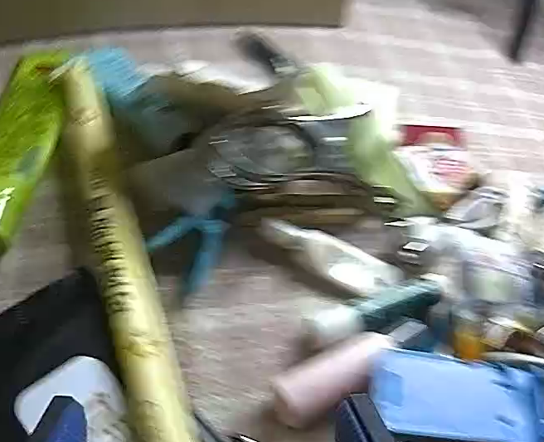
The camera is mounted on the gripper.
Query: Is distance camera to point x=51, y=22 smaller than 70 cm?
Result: yes
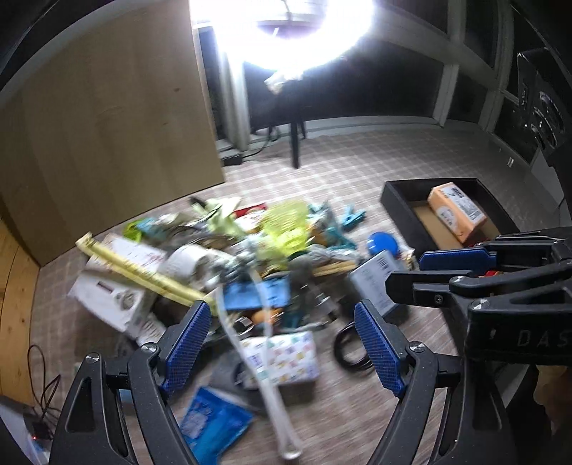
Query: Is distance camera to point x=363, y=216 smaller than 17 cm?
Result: no
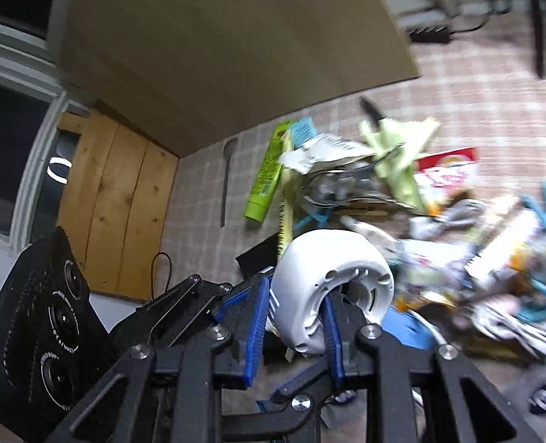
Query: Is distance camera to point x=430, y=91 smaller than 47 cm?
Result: yes
